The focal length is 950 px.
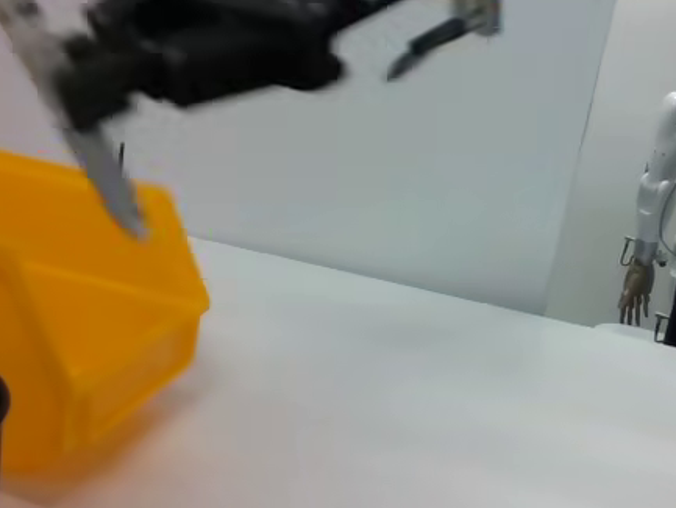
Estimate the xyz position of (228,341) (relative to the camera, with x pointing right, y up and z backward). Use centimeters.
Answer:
(-7.4, -5.9, -65.1)

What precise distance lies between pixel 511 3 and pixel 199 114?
0.288 metres

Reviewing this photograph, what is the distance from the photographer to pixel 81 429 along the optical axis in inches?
17.46

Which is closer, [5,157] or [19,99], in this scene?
[5,157]

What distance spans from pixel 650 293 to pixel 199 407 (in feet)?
6.512

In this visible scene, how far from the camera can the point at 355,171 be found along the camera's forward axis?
83.0 centimetres

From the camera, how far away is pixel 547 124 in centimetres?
78.4

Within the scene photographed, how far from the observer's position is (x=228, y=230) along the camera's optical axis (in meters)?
0.870

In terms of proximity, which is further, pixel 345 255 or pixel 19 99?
pixel 345 255

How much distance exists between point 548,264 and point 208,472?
16.46 inches

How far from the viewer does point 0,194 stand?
0.558 meters

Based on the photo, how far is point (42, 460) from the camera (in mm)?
443

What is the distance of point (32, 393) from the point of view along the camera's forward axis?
433mm

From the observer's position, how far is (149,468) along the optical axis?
1.594ft

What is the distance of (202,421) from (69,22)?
0.369 meters

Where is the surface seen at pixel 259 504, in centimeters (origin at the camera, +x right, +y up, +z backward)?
(-3.8, -12.1, -46.8)

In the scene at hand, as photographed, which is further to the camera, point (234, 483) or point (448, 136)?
point (448, 136)

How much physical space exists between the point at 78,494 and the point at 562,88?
50.7cm

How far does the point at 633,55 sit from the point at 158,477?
2064 mm

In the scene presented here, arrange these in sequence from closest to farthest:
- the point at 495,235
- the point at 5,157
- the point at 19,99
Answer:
the point at 5,157 < the point at 19,99 < the point at 495,235

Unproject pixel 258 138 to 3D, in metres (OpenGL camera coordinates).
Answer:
(-0.070, 0.103, -0.843)

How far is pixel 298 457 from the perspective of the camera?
515mm

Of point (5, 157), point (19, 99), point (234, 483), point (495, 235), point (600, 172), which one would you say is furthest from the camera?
point (600, 172)
